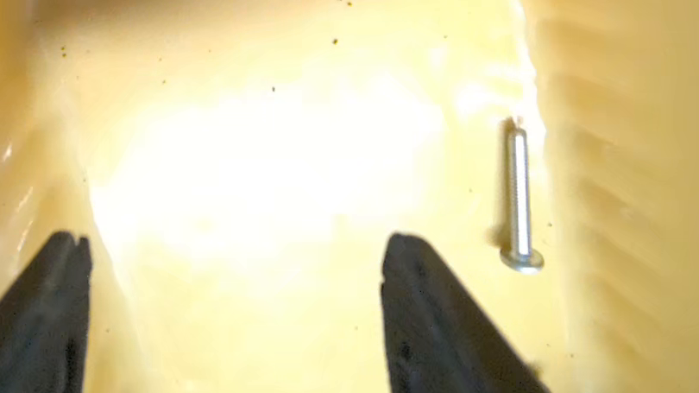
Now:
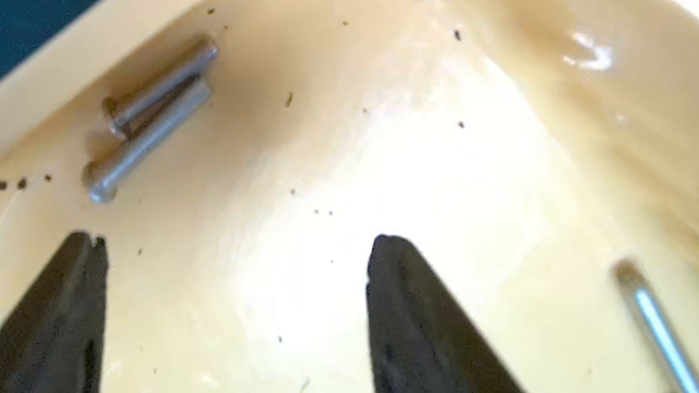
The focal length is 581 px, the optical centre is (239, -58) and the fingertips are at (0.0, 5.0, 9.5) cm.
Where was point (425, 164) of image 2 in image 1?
out of view
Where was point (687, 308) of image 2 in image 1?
[547, 163]
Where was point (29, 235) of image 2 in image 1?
out of view
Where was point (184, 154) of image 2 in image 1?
out of view
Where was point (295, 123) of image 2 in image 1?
out of view
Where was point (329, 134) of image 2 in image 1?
out of view
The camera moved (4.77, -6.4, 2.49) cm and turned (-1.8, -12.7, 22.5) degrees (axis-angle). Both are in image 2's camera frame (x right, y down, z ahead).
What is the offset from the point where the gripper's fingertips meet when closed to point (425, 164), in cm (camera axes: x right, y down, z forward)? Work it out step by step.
In image 1: out of view, so can't triangulate
Estimated depth ~ 12.5 cm
Right of the camera ~ 4.0 cm
Down from the camera ~ 4.5 cm
Offset = (right, down, depth) - fingertips = (4.0, 4.5, 12.5) - (0.0, 5.0, 9.5) = (4.0, -0.5, 3.0) cm
Between the fingers? no
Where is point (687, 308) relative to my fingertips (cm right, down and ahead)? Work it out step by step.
In image 1: (547, 163)
Lens distortion: small
Without the rotation = (547, 163) rotated by (1.8, 12.7, -22.5) degrees = (804, -4)
Shift in y = -4 - 308 = -312 px
Pixels from centre = -4 - (-58) = 54 px
Depth = (focal length * move down - pixels from centre * move ahead) / shift = (581 * (-6.4) - 54 * 2.49) / (-312) = (-3718.4 - 134.46) / (-312) = -3852.86 / (-312) = 12.3 cm
Right of the camera ~ 9.5 cm
Down from the camera ~ 7.3 cm
Offset = (right, down, depth) - fingertips = (9.5, 7.3, 12.3) - (0.0, 5.0, 9.5) = (9.5, 2.3, 2.8) cm
Between the fingers? no
